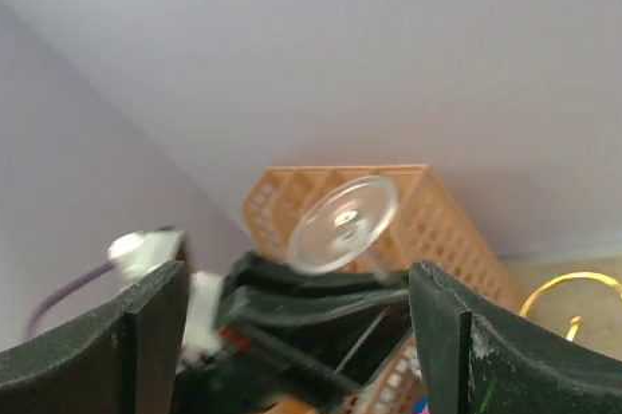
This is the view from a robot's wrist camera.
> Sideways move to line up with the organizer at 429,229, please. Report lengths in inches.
Something like 5.4 in to the right.
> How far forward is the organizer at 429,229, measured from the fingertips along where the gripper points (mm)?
Still 262 mm.
